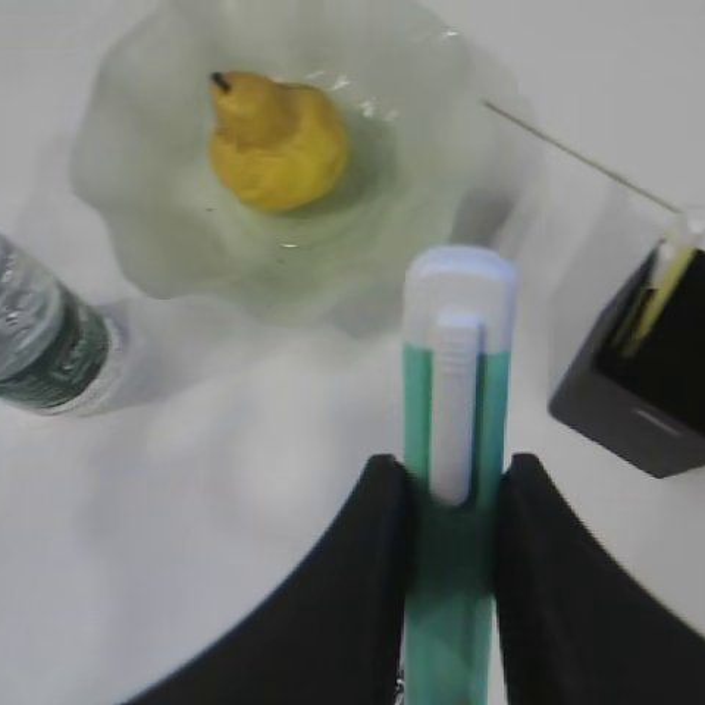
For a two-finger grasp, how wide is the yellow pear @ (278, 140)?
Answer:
7.1 cm
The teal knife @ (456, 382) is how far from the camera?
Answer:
10.3 cm
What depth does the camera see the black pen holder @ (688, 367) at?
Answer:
32.3 cm
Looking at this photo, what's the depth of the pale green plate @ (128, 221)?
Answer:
38.1 cm
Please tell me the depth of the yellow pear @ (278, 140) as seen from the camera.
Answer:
37.1 cm
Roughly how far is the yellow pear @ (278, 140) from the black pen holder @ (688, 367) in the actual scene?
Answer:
23.1 cm
